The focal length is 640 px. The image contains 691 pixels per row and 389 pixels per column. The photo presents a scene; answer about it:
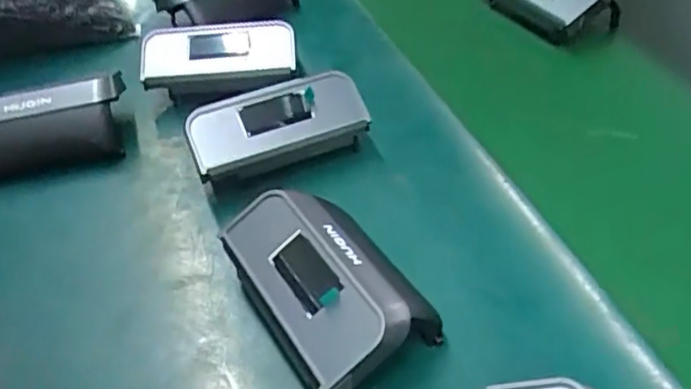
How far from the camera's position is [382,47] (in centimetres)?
34.3

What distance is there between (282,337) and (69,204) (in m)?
0.133

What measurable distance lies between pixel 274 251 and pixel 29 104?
14.6cm

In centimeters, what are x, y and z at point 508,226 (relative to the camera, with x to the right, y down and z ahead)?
(5.8, 1.1, 22.7)

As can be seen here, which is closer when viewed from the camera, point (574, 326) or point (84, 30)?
point (574, 326)

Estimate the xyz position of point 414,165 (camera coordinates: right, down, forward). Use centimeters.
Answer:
(2.9, -1.2, 26.8)

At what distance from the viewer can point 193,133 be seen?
0.861 ft

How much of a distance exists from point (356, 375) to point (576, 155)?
499 millimetres

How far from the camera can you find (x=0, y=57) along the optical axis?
13.37 inches

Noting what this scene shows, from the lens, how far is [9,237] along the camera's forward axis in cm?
27.3

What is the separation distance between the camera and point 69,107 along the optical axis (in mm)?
285

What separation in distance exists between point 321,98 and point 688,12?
927mm

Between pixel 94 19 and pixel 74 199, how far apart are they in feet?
0.437

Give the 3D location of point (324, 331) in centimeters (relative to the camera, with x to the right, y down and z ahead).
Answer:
(-0.6, 4.1, 19.3)

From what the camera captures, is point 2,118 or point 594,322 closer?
point 594,322

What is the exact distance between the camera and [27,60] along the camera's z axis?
0.350 metres

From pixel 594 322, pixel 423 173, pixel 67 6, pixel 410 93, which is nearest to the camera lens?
pixel 594 322

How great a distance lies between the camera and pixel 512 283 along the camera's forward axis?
0.214 metres

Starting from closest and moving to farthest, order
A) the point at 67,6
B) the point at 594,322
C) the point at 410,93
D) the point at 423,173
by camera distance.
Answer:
the point at 594,322 < the point at 423,173 < the point at 410,93 < the point at 67,6

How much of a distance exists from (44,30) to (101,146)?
0.346 ft

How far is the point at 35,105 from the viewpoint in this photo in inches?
11.16

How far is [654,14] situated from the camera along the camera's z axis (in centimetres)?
97.0

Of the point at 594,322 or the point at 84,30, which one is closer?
the point at 594,322
